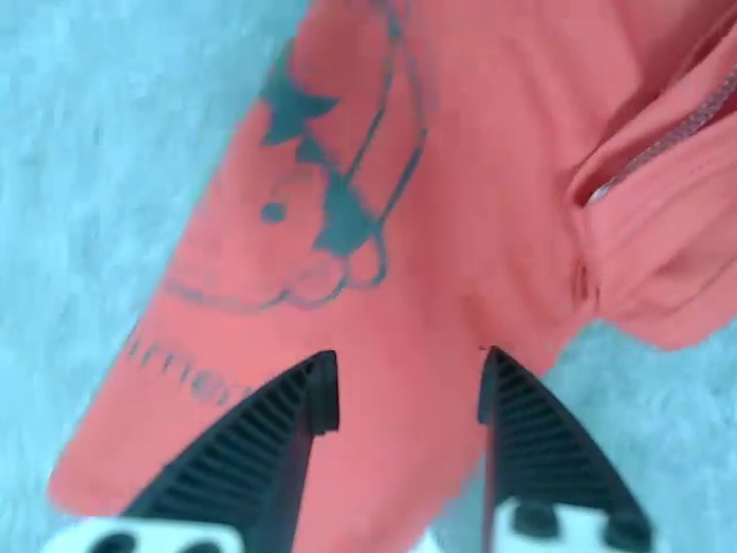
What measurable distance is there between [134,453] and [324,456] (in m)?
0.088

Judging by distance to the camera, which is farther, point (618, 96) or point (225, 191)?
point (225, 191)

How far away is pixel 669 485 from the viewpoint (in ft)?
0.670

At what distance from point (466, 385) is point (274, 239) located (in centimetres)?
9.8

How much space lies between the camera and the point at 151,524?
7.5 centimetres

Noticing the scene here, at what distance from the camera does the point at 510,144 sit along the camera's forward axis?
19.6 centimetres

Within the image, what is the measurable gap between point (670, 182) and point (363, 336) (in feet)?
0.402

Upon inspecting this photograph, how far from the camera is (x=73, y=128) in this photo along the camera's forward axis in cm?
22.1

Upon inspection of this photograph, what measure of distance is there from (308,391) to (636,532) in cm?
6.6

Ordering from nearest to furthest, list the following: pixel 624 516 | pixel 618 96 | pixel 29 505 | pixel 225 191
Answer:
pixel 624 516, pixel 618 96, pixel 225 191, pixel 29 505

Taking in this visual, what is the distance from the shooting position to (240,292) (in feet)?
0.718

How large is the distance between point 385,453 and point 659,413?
109mm

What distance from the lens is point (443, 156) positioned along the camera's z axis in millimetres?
200

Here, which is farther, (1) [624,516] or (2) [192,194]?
(2) [192,194]

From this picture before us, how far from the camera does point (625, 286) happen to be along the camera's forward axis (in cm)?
18.5

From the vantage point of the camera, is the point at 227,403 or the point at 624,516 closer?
the point at 624,516

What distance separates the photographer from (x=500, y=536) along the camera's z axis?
0.072 metres

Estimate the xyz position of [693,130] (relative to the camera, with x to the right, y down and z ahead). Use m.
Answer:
(0.102, -0.046, 0.163)

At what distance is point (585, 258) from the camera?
0.587 ft

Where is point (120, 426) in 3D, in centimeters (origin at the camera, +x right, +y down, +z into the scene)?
(-11.2, 6.7, 23.5)

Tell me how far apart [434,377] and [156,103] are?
0.160 metres

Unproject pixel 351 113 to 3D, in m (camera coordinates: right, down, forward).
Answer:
(-0.006, -0.064, 0.201)

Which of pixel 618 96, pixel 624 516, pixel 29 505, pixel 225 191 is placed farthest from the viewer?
pixel 29 505
